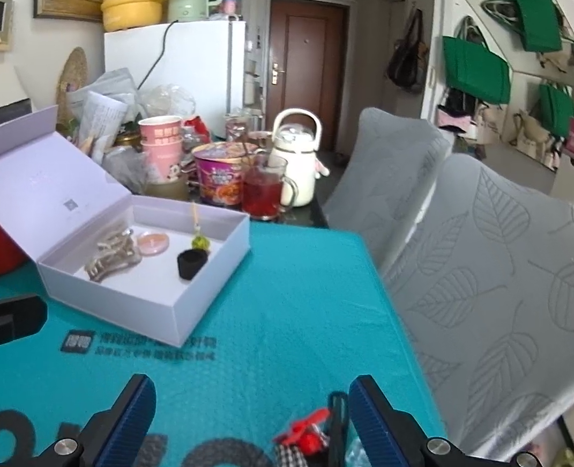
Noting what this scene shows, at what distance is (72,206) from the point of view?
1.393ft

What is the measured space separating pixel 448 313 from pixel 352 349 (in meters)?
0.212

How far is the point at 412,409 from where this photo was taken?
27.5 centimetres

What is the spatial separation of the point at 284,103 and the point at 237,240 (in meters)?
3.771

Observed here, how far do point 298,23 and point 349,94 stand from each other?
1.059m

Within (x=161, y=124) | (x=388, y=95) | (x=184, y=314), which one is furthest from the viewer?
(x=388, y=95)

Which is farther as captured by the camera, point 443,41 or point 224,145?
point 443,41

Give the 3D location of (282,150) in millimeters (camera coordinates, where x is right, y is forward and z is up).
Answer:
(-7, 633, 163)

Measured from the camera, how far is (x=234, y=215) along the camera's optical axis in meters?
0.490

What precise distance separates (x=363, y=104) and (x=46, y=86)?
3.149 meters

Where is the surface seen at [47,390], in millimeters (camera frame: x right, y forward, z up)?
(-242, 241, -151)

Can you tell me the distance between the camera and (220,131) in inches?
44.75

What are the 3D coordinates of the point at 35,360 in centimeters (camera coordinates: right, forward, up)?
(-28.2, 27.0, -13.2)

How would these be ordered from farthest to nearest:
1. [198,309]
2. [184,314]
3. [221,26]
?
1. [221,26]
2. [198,309]
3. [184,314]

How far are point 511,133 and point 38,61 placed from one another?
8.252ft

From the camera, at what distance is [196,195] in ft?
2.317

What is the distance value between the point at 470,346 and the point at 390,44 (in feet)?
9.940

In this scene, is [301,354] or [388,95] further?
[388,95]

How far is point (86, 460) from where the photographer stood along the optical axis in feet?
0.181

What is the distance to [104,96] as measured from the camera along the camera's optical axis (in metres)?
0.623

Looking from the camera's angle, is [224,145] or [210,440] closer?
[210,440]

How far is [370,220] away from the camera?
84.2 cm

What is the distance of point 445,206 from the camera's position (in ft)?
1.721
